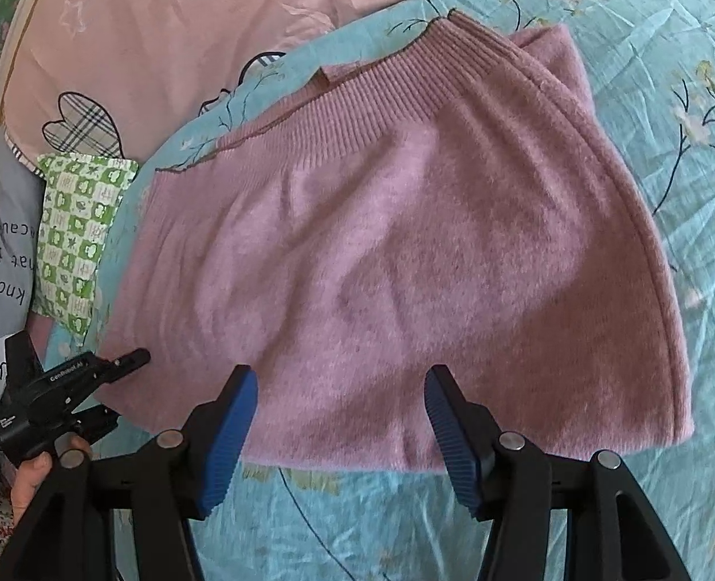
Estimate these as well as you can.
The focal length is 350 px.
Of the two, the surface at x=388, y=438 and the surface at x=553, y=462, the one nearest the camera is the surface at x=553, y=462.
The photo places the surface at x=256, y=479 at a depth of 205 millimetres.
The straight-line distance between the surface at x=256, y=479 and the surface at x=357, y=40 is 384 millimetres.
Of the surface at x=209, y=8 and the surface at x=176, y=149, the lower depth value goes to the surface at x=209, y=8.
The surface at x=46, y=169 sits 464 millimetres from the camera.
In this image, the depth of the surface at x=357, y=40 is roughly 278 millimetres.
